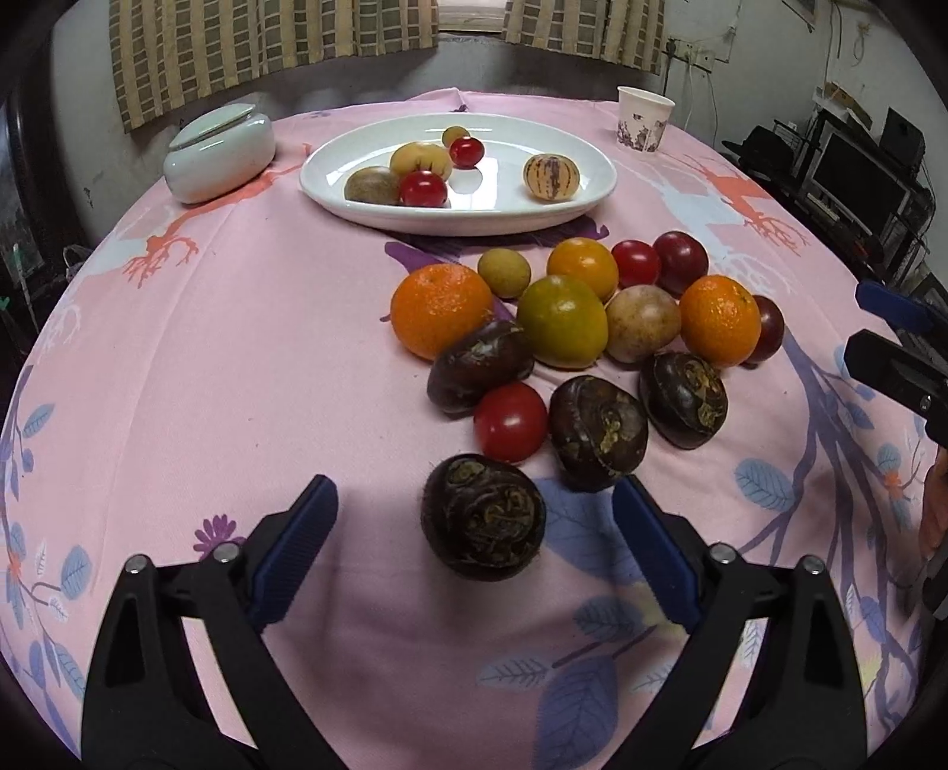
Smaller in real life: the red tomato at pixel (511, 413) or the dark ridged fruit at pixel (481, 509)?
Answer: red tomato
to bring the white plate at pixel (489, 199) to the dark ridged fruit at pixel (481, 509), closer to camera or farther from camera?
Answer: closer
Toward the paper cup at pixel (643, 111): does the red tomato at pixel (511, 413) go closer to the camera or farther from the camera?
Answer: farther
What horizontal direction, left or right, takes the white plate at pixel (489, 199) to the white jar at pixel (229, 146) in this picture?
Answer: left
Considering only the image's vertical axis, to reach the white jar at pixel (229, 146), which way does the dark ridged fruit at pixel (481, 509) need to move?
Answer: up
